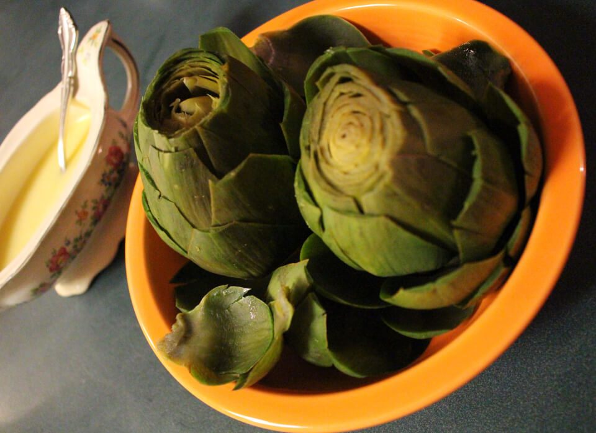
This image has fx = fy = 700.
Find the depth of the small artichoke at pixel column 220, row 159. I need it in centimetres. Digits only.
28.8
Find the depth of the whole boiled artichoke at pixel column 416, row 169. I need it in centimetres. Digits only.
23.7
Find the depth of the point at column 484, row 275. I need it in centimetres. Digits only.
24.9
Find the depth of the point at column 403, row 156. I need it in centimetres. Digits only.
23.6
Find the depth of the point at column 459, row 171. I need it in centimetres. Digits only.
24.2
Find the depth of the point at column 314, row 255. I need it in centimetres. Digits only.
29.0
